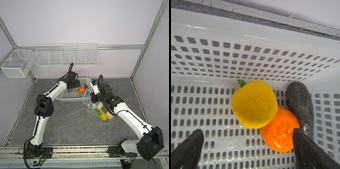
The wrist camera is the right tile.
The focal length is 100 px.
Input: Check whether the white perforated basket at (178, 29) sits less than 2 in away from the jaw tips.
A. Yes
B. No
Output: B
